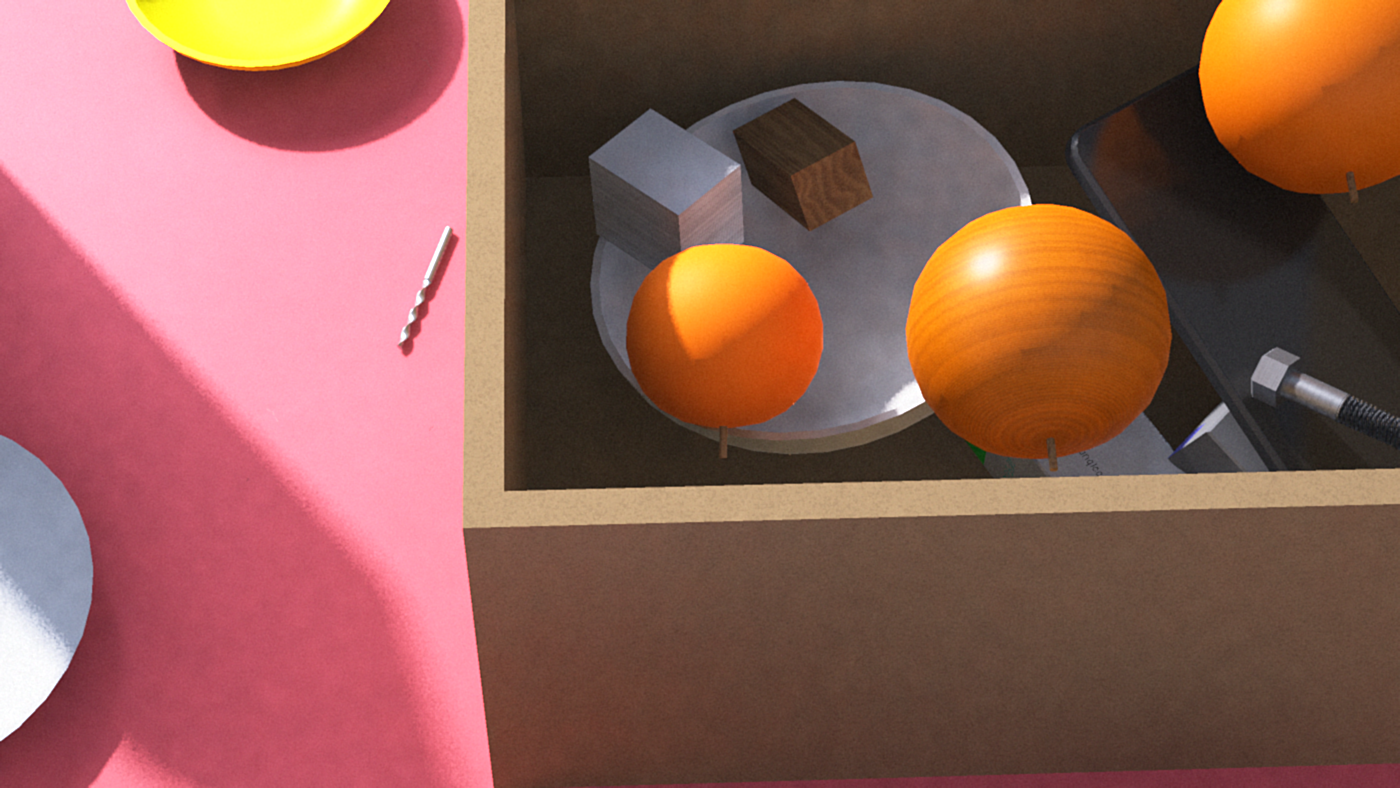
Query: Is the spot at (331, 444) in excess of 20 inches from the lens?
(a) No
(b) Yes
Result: b
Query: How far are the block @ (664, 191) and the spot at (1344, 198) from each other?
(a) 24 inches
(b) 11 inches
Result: b
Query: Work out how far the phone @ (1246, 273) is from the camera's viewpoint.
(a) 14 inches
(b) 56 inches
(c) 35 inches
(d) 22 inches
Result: c
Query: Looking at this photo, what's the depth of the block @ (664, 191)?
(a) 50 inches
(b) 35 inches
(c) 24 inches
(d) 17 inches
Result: b
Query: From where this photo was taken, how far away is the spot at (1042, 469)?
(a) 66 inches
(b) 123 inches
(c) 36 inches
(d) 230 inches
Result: c
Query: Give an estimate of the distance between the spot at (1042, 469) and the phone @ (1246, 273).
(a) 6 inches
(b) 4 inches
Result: b
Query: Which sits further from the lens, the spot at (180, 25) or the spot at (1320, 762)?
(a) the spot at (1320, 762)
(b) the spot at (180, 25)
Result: b
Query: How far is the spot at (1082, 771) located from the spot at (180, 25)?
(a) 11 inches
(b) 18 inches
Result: b
